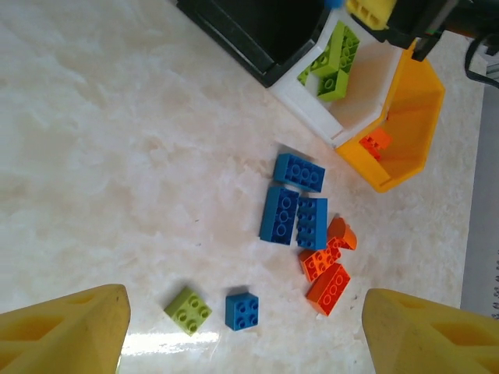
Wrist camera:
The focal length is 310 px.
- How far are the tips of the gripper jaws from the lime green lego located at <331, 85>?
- Around 36.0 centimeters
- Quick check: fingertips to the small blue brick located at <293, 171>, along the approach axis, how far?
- Around 27.4 centimeters
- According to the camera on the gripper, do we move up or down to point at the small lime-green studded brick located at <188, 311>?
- Down
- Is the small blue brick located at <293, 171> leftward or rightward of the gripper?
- Right
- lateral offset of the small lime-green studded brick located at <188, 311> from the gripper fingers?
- 5.5 centimeters to the left
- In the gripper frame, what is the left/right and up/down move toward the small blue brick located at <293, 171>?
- 5.6 centimeters to the right and 7.1 centimeters down
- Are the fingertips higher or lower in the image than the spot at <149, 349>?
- Higher
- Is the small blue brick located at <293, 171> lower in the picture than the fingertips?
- No
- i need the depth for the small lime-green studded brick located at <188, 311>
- Around 29.2 centimeters
